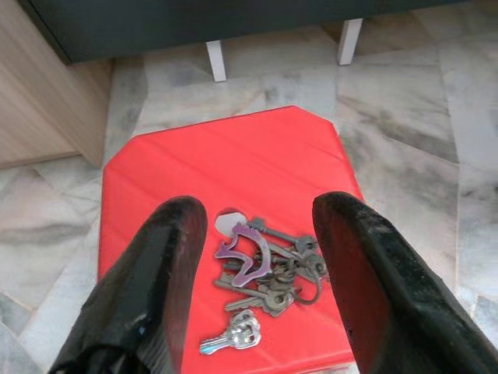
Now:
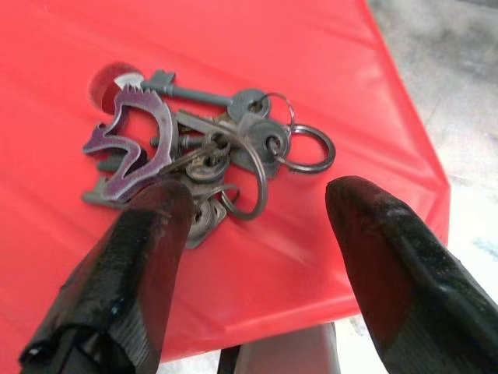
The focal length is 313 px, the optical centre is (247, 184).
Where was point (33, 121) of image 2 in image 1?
hidden
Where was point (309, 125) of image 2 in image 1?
hidden
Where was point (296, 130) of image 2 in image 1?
hidden
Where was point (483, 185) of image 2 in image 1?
hidden
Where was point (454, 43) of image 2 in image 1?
[415, 178]
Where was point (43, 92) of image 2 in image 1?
hidden
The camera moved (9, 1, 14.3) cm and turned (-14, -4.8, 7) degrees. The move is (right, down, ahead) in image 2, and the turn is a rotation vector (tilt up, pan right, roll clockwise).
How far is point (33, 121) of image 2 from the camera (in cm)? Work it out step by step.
In image 1: hidden, so can't triangulate
Depth ≈ 15.3 cm
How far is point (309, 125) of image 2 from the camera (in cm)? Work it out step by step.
In image 1: hidden, so can't triangulate
Depth ≈ 13.4 cm
